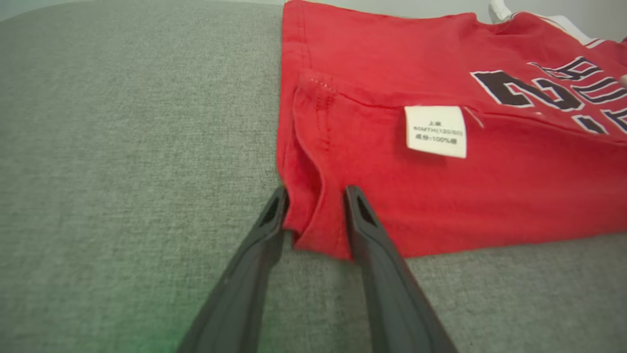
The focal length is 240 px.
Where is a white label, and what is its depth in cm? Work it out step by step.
Location: (436, 126)
Endpoints: (406, 132), (465, 132)
Span in pixels = 465 - 406 = 59 px
Real span ≈ 2.7 cm
Distance from the camera = focal length * real span / span in pixels = 240 * 2.7 / 59 = 11.0 cm
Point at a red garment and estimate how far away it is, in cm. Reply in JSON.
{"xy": [534, 190], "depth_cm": 11.0}
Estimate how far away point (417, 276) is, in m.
0.086
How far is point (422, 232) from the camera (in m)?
0.096
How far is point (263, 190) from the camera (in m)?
0.098
